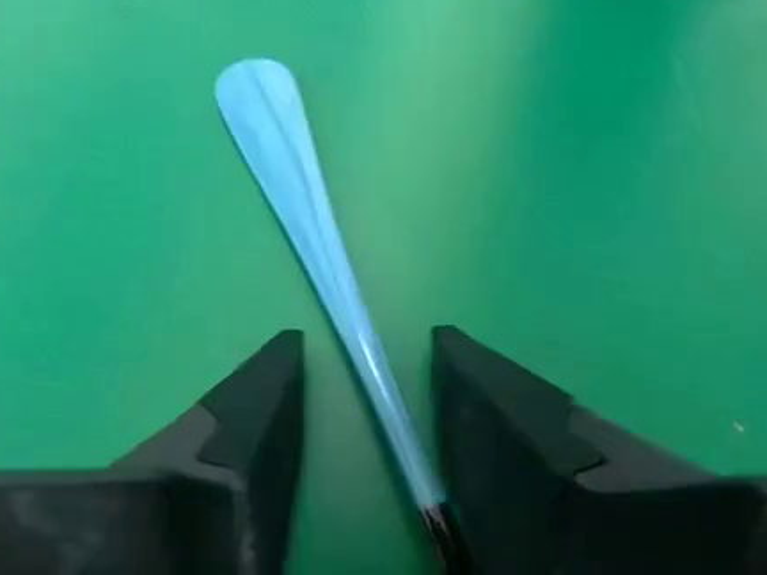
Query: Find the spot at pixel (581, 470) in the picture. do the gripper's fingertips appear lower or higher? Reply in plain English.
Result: In the picture, the gripper's fingertips appear higher than the spot at pixel (581, 470).
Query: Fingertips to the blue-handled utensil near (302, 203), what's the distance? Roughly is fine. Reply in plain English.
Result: The distance separating the blue-handled utensil near (302, 203) from the fingertips is 3 centimeters.
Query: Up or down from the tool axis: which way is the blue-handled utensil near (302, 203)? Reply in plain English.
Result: In gripper coordinates, pointing straight at the blue-handled utensil near (302, 203) requires the gripper to move up.
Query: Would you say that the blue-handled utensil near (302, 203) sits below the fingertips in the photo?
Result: No.
